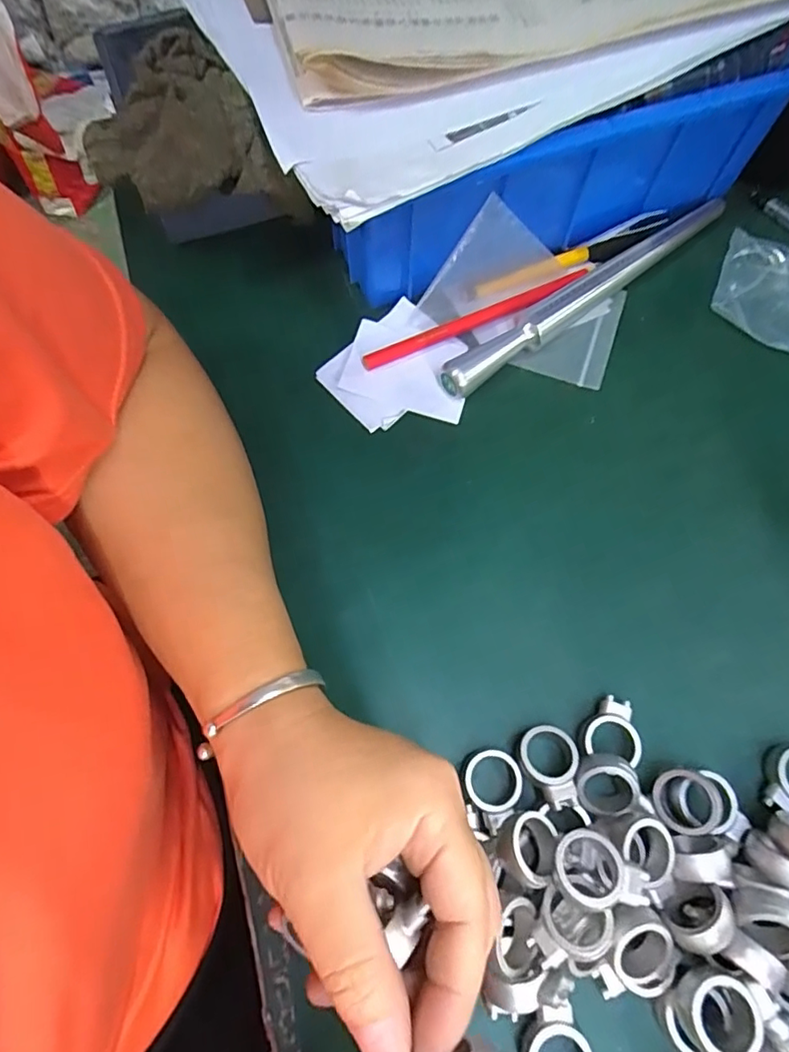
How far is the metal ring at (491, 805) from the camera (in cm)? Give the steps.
Edges: (485, 749), (485, 841)
Real span across the view: about 4.1 cm
Span in pixels = 841 - 749 = 92 px
Focal length: about 530 px
Distance from the camera = focal length * real span / span in pixels = 530 * 4.1 / 92 = 23.6 cm
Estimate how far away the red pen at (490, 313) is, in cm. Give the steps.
Edges: (363, 365), (586, 273)
Real span across the view: about 14.6 cm
Span in pixels = sqrt((586 - 363)^2 + (365 - 273)^2) = 241 px
Distance from the camera = focal length * real span / span in pixels = 530 * 14.6 / 241 = 32.1 cm
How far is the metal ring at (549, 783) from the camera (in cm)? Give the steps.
Edges: (551, 725), (551, 808)
Real span across the view: about 3.7 cm
Span in pixels = 808 - 725 = 83 px
Distance from the camera = focal length * real span / span in pixels = 530 * 3.7 / 83 = 23.6 cm
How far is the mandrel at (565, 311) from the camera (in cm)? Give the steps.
Edges: (445, 387), (723, 202)
Real span across the view: about 20.6 cm
Span in pixels = sqrt((723 - 445)^2 + (387 - 202)^2) = 334 px
Distance from the camera = focal length * real span / span in pixels = 530 * 20.6 / 334 = 32.7 cm
